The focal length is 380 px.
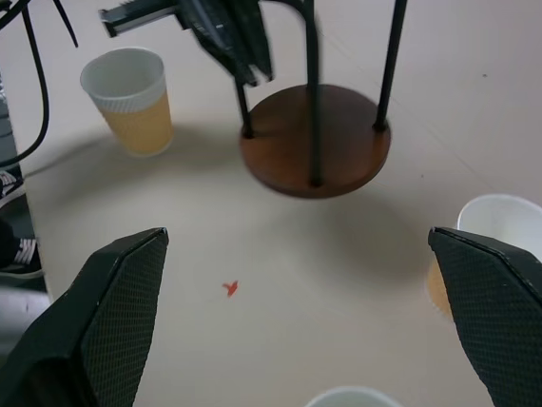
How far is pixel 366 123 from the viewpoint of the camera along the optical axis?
23.7 cm

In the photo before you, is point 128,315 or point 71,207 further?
point 71,207

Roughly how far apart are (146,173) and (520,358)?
0.349m

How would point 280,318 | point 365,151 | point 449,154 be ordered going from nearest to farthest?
point 365,151 → point 280,318 → point 449,154

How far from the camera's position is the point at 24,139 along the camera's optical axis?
39.1cm

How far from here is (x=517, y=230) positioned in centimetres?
26.6

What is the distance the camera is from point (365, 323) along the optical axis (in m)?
0.292

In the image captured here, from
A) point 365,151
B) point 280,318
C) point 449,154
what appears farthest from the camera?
point 449,154

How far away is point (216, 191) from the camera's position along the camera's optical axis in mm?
357

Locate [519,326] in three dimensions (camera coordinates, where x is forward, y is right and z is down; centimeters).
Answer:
(6.9, 4.5, 2.2)

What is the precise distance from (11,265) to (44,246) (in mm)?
867

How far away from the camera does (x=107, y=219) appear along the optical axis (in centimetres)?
34.1

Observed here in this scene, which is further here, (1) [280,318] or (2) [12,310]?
(2) [12,310]

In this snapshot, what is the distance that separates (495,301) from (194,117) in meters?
0.378

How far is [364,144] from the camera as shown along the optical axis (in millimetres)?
226

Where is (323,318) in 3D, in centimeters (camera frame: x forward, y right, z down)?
(29.3, 4.1, 8.9)

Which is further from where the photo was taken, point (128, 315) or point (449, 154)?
point (449, 154)

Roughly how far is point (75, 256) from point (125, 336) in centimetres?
28.7

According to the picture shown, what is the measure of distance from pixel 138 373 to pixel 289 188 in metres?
0.141

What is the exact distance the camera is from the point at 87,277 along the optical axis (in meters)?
0.069

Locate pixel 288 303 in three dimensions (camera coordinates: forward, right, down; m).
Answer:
(0.298, 0.014, 0.079)

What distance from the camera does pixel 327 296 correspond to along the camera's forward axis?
0.303m

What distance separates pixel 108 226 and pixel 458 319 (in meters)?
0.312
